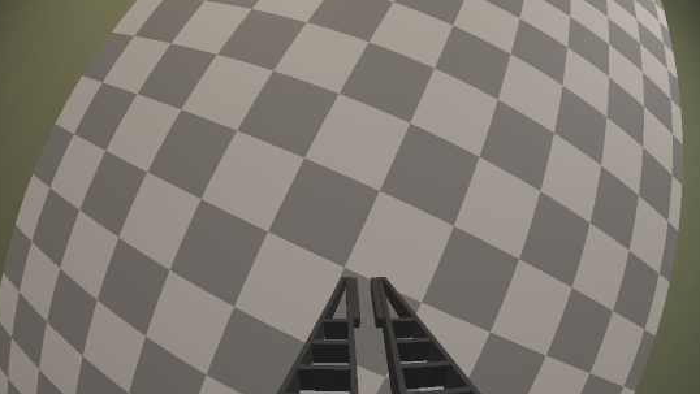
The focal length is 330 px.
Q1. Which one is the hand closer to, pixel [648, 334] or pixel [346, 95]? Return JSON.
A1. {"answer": "pixel [346, 95]"}

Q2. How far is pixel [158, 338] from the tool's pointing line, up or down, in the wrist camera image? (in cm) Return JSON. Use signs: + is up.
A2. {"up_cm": -7.2}

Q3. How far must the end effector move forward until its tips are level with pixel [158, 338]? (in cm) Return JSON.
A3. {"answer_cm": 3.7}

